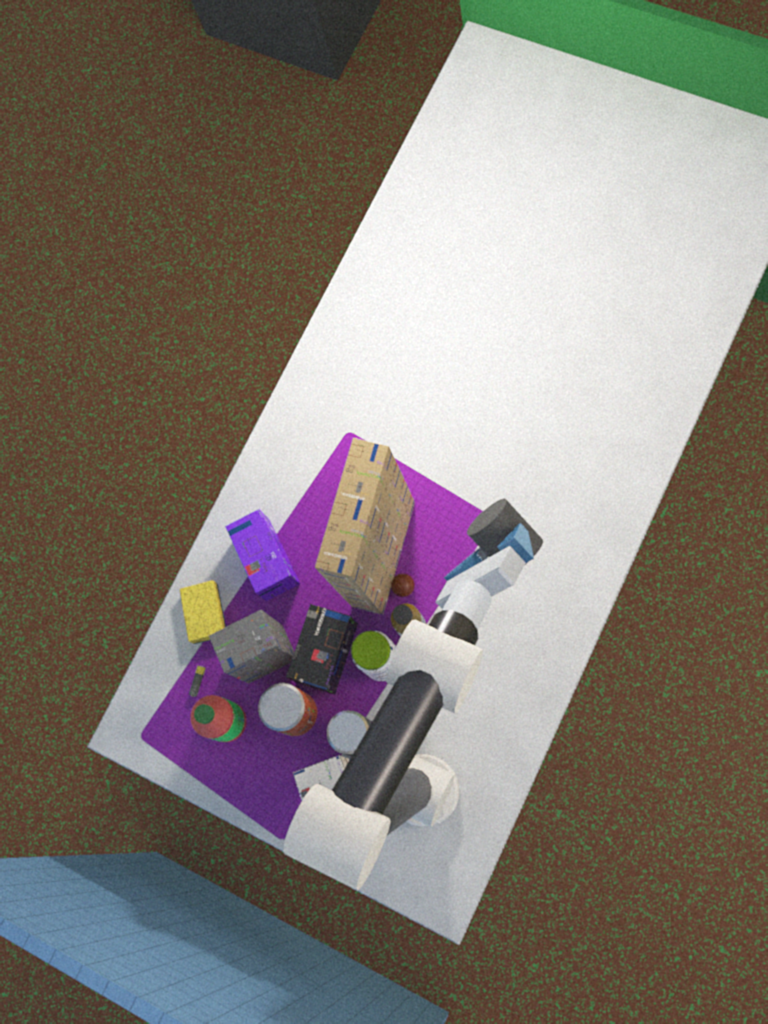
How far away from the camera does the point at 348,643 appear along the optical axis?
198.2 centimetres

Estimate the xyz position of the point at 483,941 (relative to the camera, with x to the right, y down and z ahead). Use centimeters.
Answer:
(20.6, 89.1, 250.0)

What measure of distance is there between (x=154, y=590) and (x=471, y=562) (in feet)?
4.339

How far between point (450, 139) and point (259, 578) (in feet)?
2.933

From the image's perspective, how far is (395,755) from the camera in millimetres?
1377

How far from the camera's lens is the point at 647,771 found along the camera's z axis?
2540mm

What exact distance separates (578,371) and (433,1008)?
1.318 m

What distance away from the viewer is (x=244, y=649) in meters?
1.873

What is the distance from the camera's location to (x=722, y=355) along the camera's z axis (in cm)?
204.2

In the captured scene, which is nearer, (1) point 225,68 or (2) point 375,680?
(2) point 375,680

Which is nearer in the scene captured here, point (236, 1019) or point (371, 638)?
point (236, 1019)

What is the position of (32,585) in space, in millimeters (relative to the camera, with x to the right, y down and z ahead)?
(-831, 174, 2850)

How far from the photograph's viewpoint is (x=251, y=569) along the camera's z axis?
6.525 ft

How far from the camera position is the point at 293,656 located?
1937 mm

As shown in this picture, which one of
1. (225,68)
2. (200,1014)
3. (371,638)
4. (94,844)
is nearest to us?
(200,1014)

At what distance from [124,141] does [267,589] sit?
5.418ft

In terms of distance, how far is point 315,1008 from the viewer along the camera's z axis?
1.957 metres

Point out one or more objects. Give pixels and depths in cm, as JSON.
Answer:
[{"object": "box", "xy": [252, 647], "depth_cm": 187.2}, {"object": "jar", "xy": [373, 654], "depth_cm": 186.2}]
